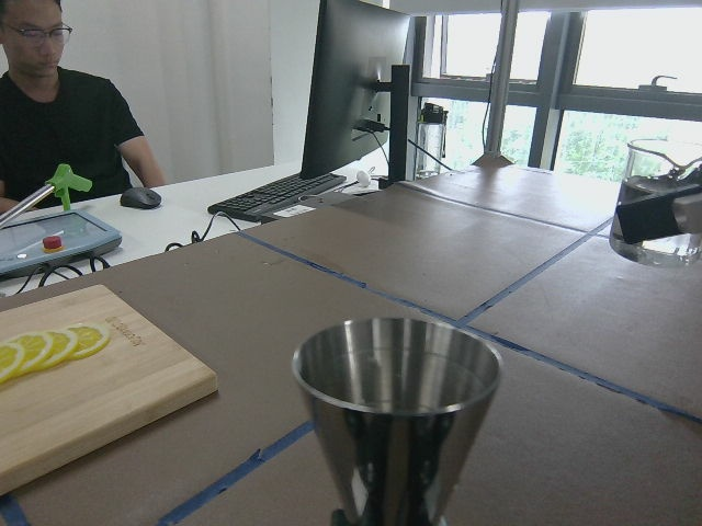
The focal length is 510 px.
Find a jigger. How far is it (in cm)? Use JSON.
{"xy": [398, 389], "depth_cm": 18.9}
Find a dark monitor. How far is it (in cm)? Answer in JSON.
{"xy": [359, 76], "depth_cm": 103.8}
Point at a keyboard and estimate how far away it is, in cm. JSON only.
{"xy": [279, 194], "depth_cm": 128.8}
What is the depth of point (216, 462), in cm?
35.4
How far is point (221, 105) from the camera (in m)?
2.487
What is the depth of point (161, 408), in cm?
39.1
